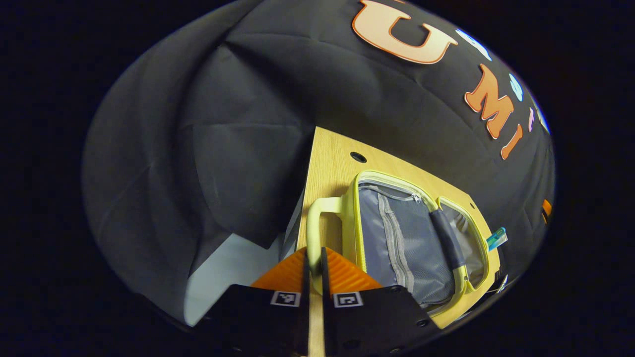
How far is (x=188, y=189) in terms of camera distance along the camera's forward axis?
470 millimetres

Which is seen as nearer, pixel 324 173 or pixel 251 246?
pixel 324 173

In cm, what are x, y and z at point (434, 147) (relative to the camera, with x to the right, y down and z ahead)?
(52.0, -17.4, 54.5)

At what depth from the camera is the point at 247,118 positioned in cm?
45.7

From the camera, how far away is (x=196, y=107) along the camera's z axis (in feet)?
1.103

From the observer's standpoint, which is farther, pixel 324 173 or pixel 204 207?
pixel 204 207

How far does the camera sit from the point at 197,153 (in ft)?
1.428

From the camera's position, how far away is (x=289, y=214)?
2.839ft

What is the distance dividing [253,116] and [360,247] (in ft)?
1.716

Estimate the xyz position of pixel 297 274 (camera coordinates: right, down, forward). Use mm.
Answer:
(-12, 70, 88)

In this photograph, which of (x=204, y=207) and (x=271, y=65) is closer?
(x=271, y=65)

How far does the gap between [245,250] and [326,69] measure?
1137 mm

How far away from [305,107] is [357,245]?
0.526m

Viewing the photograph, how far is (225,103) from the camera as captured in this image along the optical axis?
1.269 feet

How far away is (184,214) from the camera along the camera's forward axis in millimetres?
481

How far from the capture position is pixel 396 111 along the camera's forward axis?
18.22 inches

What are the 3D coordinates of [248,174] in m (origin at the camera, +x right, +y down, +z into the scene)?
(-0.272, -0.031, 0.591)

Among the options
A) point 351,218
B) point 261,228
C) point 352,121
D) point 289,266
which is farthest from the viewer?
point 261,228

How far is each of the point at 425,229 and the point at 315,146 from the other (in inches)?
14.77

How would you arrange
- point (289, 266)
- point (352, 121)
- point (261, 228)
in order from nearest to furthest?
point (289, 266) → point (352, 121) → point (261, 228)

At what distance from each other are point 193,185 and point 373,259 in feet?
2.123

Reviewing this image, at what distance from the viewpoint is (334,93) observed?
451mm

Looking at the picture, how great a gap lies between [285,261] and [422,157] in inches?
29.11
